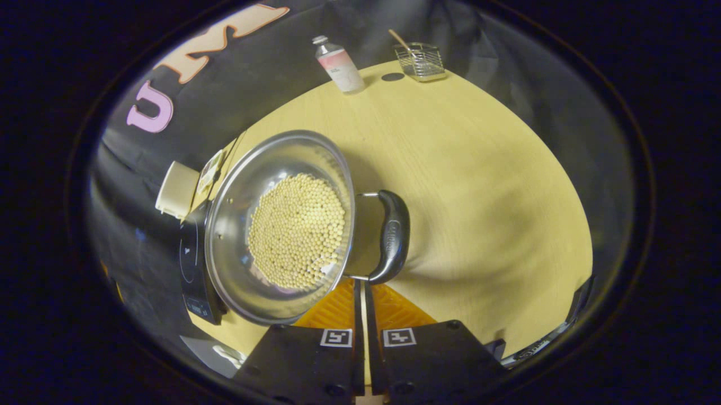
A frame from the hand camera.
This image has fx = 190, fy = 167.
<question>I need to know which is nearer the camera, the surface at 364,162 or the surface at 434,207.</question>
<answer>The surface at 434,207.</answer>
<question>how much deeper in the frame is the surface at 332,77 than the surface at 439,244</question>
<answer>4.5 inches.</answer>
<question>Which of the surface at 408,286 and the surface at 403,253 is the camera farther from?</question>
<answer>The surface at 408,286.</answer>
<question>I want to know how far the surface at 407,133 is from the camera.</question>
<answer>9.4 inches.</answer>
